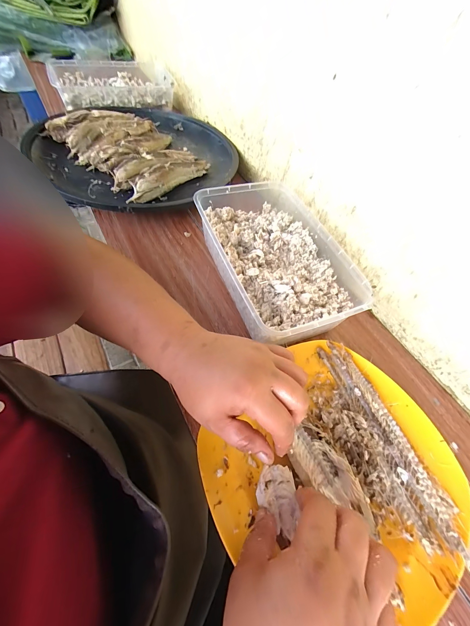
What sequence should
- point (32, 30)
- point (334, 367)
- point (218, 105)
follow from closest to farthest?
1. point (334, 367)
2. point (218, 105)
3. point (32, 30)

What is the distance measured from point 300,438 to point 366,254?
0.880ft

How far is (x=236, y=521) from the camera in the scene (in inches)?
9.26

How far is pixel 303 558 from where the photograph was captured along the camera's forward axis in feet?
0.56

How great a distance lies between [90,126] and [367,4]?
0.47 metres

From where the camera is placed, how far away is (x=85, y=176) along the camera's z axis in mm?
465

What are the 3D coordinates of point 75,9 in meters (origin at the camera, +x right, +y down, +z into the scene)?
(-0.457, -0.871, 0.763)

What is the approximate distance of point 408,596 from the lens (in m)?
0.22

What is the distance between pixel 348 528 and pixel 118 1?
130.4 cm

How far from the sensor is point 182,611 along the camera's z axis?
0.30m

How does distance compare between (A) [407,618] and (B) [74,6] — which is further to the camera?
(B) [74,6]

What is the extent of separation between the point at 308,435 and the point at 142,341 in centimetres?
19.2

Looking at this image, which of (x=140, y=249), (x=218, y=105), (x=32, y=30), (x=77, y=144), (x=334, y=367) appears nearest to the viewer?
(x=334, y=367)

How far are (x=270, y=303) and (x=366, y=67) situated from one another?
0.29 meters

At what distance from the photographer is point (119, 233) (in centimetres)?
42.7

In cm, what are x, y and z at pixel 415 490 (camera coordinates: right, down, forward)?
(17.9, 17.6, 26.4)

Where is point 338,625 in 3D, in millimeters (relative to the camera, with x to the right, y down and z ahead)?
(59, 179, 152)

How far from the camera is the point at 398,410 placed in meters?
0.31

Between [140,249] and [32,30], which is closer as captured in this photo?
[140,249]

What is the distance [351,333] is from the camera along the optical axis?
38.0cm

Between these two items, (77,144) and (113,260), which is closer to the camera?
(113,260)

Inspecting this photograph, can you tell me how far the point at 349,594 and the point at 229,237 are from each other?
0.35 metres

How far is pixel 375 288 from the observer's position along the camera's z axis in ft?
1.27
